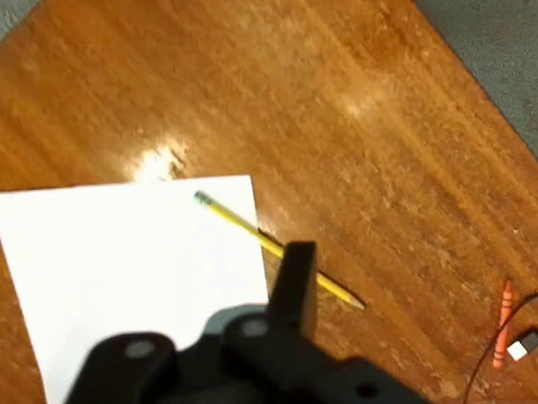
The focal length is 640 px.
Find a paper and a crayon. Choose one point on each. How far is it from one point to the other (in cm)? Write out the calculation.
Paper: at (132, 268), depth ~ 55.1 cm
Crayon: at (505, 316), depth ~ 55.6 cm
Difference in the image plane ~ 32.3 cm
Depth difference = 55.6 - 55.1 = 0.5 cm
Straight-line distance = sqrt(difference in the image plane**2 + depth difference**2) = sqrt(32.3**2 + 0.5**2) = 32.3 cm
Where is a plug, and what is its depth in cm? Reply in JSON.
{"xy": [526, 345], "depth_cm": 55.8}
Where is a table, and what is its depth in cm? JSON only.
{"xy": [290, 57], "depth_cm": 49.0}
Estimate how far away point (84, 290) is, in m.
0.559
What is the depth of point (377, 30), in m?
0.482
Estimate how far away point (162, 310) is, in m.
0.564
